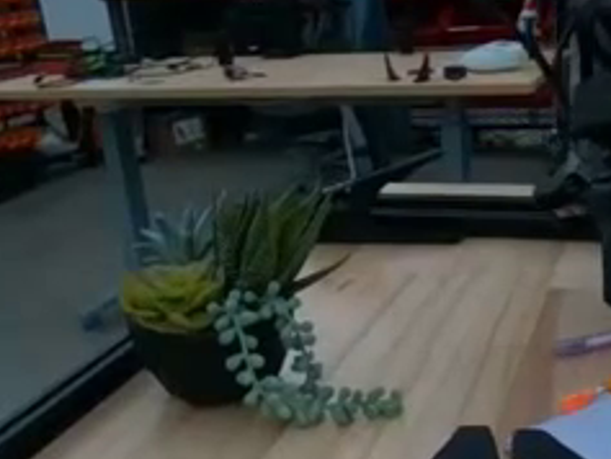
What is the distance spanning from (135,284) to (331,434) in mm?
146

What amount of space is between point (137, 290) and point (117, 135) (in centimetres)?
233.3

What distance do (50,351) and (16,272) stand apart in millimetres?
812

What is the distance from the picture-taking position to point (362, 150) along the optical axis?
3013 millimetres

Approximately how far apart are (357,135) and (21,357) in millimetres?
1307

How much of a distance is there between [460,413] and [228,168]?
11.360ft

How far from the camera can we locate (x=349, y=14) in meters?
3.096

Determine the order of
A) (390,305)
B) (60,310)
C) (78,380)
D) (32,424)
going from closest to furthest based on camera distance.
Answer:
(32,424)
(78,380)
(390,305)
(60,310)

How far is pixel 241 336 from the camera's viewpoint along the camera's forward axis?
19.23 inches

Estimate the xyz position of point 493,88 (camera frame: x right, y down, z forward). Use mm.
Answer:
(460, -340, 2036)

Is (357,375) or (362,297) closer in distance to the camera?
(357,375)

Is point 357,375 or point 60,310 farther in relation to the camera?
point 60,310

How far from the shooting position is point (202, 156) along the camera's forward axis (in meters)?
4.110

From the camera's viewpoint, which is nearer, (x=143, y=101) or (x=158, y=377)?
(x=158, y=377)

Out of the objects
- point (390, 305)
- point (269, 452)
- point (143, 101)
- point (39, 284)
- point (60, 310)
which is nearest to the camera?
point (269, 452)

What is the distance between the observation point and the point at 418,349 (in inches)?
21.98

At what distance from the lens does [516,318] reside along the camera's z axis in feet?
1.929

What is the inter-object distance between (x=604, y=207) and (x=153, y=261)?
0.290 m

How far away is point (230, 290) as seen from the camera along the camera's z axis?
19.68 inches

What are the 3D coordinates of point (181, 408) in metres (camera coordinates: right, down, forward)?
(-0.074, 0.110, 0.519)

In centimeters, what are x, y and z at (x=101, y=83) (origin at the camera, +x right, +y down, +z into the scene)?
(-55.5, -39.8, 251.9)

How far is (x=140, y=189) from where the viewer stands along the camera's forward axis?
9.410 ft

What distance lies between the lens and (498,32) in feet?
11.808
